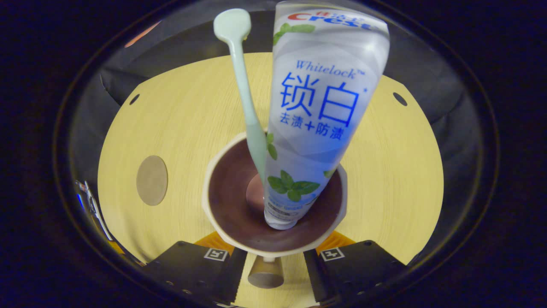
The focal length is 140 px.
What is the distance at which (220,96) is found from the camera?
20.3 cm

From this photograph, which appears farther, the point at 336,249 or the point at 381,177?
the point at 381,177

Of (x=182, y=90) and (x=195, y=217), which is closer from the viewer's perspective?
(x=195, y=217)

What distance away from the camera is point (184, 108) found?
0.645ft

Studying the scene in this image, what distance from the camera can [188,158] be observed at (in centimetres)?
17.1

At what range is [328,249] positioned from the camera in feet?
0.219

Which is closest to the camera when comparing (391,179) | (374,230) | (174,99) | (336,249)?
(336,249)

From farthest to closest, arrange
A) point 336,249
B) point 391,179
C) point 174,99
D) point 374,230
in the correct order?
point 174,99 → point 391,179 → point 374,230 → point 336,249

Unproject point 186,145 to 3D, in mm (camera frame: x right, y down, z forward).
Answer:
(-136, -22, 177)

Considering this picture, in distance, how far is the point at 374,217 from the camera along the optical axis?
0.149m

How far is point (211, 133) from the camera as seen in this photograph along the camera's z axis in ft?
0.597

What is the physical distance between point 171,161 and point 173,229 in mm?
123

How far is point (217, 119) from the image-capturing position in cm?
18.9

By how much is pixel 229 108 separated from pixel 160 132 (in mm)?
144

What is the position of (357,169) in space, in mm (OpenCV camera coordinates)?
(116, 19, 170)

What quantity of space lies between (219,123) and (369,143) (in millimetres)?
234

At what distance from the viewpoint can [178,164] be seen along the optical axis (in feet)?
0.550

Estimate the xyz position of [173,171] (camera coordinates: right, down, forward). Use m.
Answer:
(-0.153, 0.023, 0.165)

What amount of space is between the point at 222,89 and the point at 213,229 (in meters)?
0.258

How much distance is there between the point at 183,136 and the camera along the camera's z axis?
181 mm

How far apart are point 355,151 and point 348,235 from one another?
0.459ft

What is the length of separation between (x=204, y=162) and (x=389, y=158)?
294 millimetres
